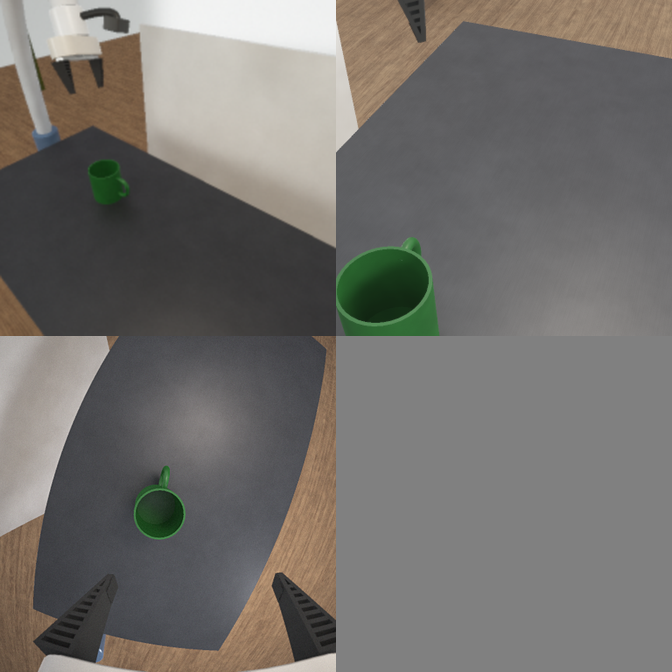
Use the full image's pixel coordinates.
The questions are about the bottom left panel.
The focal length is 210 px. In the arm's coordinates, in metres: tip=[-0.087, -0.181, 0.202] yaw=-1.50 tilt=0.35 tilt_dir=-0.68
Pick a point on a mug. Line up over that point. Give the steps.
Mug: at (159, 509)
Spot straight below the gripper: (156, 505)
Offset right in the picture ≈ 0.005 m
Offset up in the picture ≈ -0.009 m
Picture right, in the arm's axes = (cos(yaw), sin(yaw)) = (cos(-1.50), sin(-1.50)) = (0.071, -0.997)
Picture up, in the arm's axes = (-sin(yaw), cos(yaw)) = (0.997, 0.071)
Move = offset right × picture right + offset up × picture up = 0.005 × (0.071, -0.997) + (-0.009) × (0.997, 0.071) = (-0.009, -0.006) m
Goal = tip + move = (-0.087, -0.181) + (-0.009, -0.006) = (-0.096, -0.187) m
Length of the move = √((-0.009)² + (-0.006)²) = 0.011 m
Lined up before moving (within 0.02 m)? 0.011 < 0.02, so yes
